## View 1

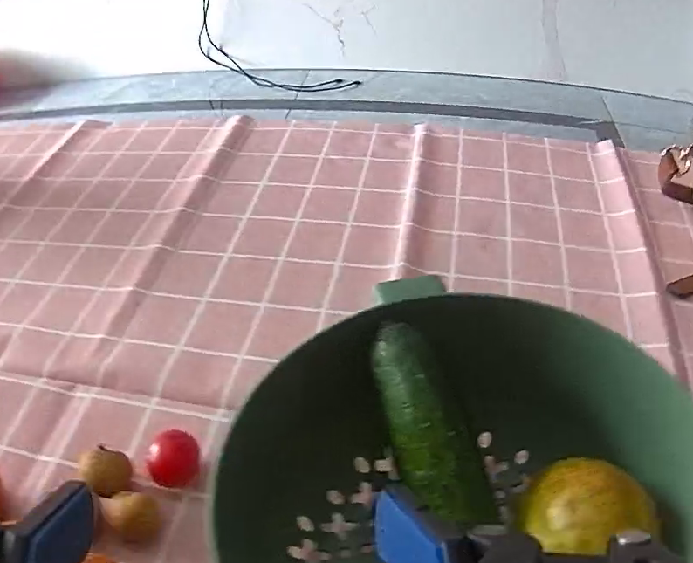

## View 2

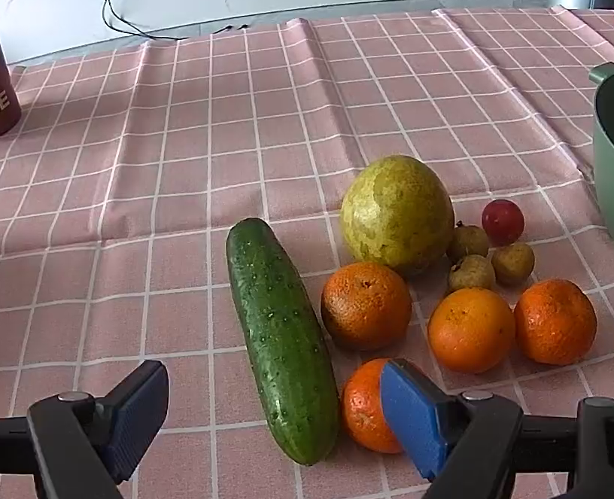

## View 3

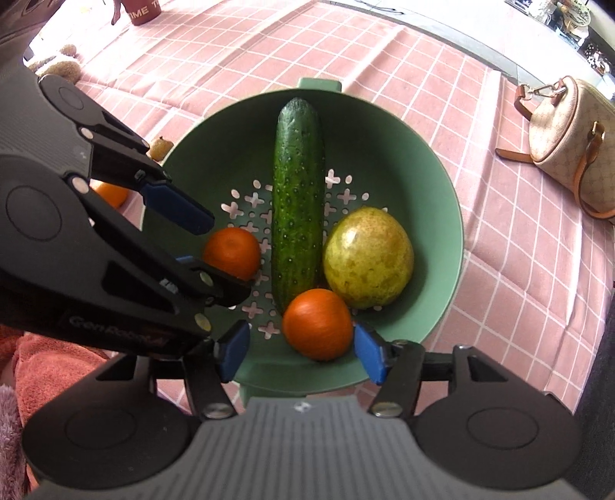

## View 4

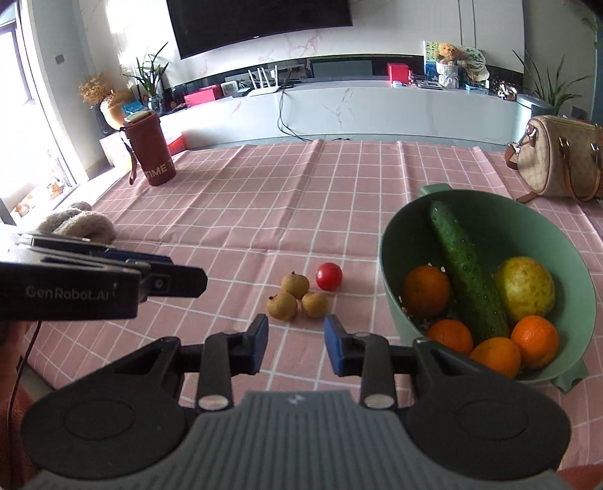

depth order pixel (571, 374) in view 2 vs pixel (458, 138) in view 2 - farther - pixel (458, 138) in view 2
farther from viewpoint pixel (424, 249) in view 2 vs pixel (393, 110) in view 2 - pixel (393, 110) in view 2
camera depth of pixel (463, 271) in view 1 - 43.0 cm
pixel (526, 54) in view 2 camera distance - 54.1 cm
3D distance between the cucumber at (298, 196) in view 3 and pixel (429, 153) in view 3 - 9.2 cm
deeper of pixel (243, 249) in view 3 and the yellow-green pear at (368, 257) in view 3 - pixel (243, 249) in view 3
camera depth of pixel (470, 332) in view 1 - 29.2 cm
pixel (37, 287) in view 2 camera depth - 34.1 cm
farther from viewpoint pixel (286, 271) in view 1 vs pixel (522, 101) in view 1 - pixel (522, 101) in view 1
